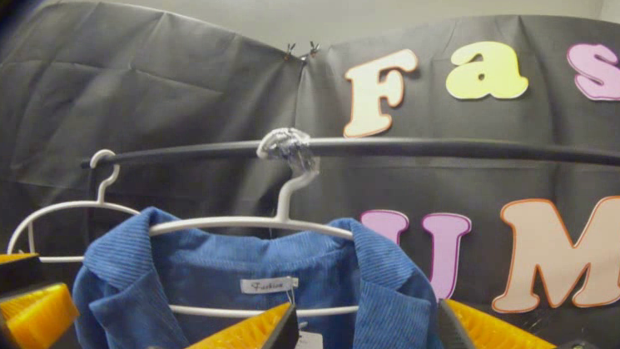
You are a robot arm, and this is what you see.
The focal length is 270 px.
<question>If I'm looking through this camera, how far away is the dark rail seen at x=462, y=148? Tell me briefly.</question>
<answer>The dark rail seen at x=462, y=148 sits about 198 mm away.</answer>
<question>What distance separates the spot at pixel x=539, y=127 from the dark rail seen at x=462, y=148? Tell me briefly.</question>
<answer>Somewhere around 502 mm.</answer>
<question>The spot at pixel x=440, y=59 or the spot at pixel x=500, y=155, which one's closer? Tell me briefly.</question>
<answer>The spot at pixel x=500, y=155 is in front.</answer>
